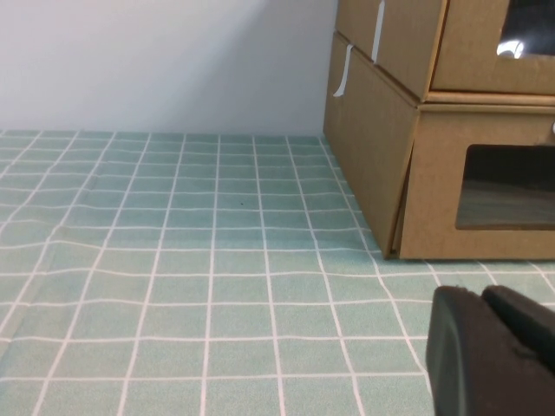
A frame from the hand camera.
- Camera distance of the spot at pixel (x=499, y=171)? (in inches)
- 19.2 inches
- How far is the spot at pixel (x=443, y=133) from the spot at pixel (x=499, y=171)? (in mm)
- 89 millimeters
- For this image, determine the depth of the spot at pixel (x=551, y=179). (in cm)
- 49.6 centimeters
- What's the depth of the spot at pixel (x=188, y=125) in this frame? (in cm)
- 76.9 centimeters
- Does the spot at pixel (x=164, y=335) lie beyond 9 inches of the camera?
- yes
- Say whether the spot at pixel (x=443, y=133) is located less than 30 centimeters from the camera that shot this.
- no
